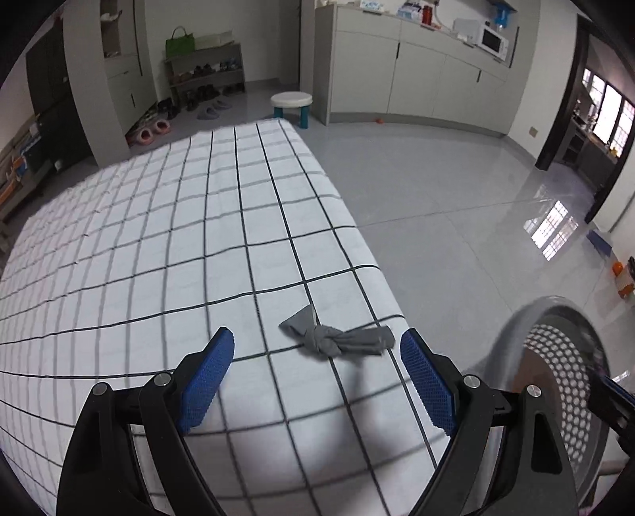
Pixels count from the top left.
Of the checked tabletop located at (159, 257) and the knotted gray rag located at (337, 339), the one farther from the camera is the checked tabletop.
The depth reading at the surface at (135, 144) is 1360 mm.
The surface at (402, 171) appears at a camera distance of 1095 mm.
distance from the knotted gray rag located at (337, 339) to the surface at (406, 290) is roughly 613 mm
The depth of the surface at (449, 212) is 933 mm.
